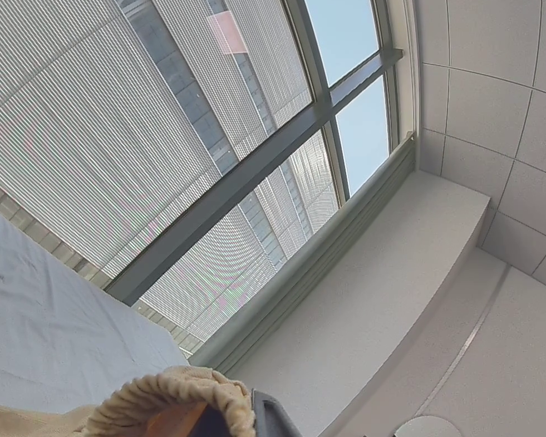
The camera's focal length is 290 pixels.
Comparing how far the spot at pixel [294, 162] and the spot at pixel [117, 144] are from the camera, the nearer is the spot at pixel [117, 144].
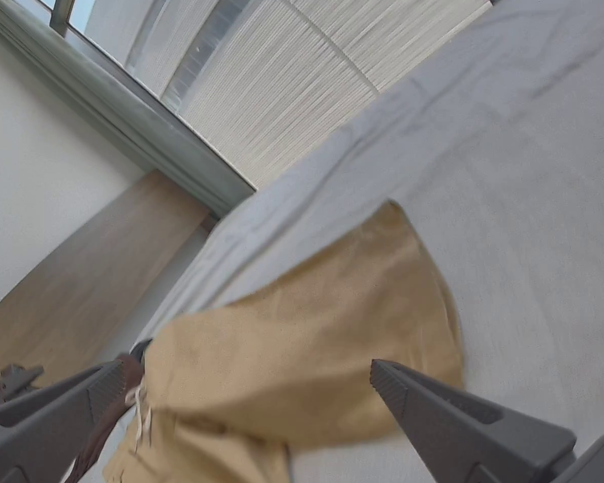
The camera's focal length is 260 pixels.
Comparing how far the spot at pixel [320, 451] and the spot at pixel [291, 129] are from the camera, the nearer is the spot at pixel [320, 451].
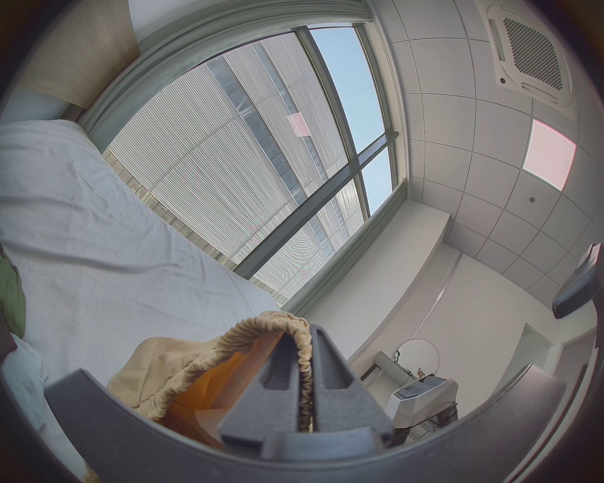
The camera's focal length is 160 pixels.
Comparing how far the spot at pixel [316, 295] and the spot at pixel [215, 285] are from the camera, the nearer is the spot at pixel [215, 285].
